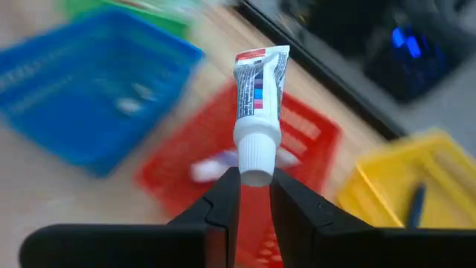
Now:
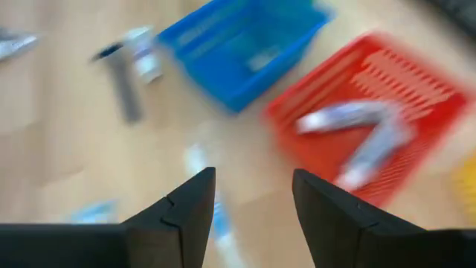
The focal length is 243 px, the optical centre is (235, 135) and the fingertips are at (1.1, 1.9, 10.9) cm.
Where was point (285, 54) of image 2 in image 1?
[158, 100]
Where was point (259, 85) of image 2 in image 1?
[130, 137]
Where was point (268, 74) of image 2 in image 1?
[139, 123]
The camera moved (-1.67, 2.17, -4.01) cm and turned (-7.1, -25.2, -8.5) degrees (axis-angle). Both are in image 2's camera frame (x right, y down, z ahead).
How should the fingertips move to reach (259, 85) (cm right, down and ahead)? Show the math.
In image 1: (130, 137)
Lens distortion: small
With the camera's turn undone = (130, 137) rotated by (7.1, 25.2, 8.5) degrees = (245, 101)
Disparity in y = 101 - 85 = 16 px
Pixels from centre = 101 - 135 = -34 px
Depth = (focal length · move down - pixels from centre · move ahead) / disparity = (243 · 2.17 - (-34) · (-4.01)) / 16 = (527.31 - 136.34) / 16 = 390.97 / 16 = 24.4 cm
Right of the camera = (x - centre x) · depth / focal length = (259 - 235) · 24.4 / 243 = 2.4 cm
Down from the camera = (y - centre y) · depth / focal length = (85 - 135) · 24.4 / 243 = -5.0 cm
Offset = (right, down, depth) - fingertips = (2.4, -5.0, 24.4) - (1.1, 1.9, 10.9) = (1.3, -6.9, 13.5) cm
Between the fingers? no
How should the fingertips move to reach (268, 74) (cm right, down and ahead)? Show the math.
In image 1: (139, 123)
Lens distortion: small
With the camera's turn undone = (139, 123) rotated by (7.1, 25.2, 8.5) degrees = (254, 88)
Disparity in x = 254 - 268 = -14 px
Pixels from centre = 254 - 235 = 19 px
Depth = (focal length · move right - pixels from centre · move ahead) / disparity = (243 · (-1.67) - 19 · (-4.01)) / (-14) = (-405.81 - (-76.19)) / (-14) = -329.62 / (-14) = 23.5 cm
Right of the camera = (x - centre x) · depth / focal length = (268 - 235) · 23.5 / 243 = 3.2 cm
Down from the camera = (y - centre y) · depth / focal length = (74 - 135) · 23.5 / 243 = -5.9 cm
Offset = (right, down, depth) - fingertips = (3.2, -5.9, 23.5) - (1.1, 1.9, 10.9) = (2.1, -7.8, 12.6) cm
Between the fingers? no
